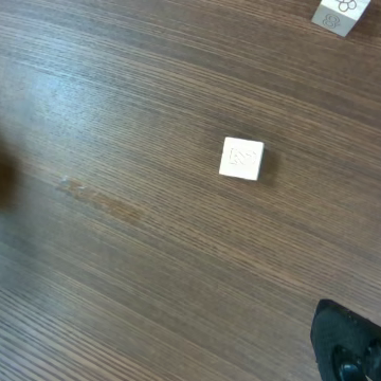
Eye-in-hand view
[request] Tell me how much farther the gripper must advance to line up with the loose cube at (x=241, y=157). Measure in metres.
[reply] roughly 0.190 metres
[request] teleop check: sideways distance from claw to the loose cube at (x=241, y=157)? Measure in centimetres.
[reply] 7.5 centimetres right
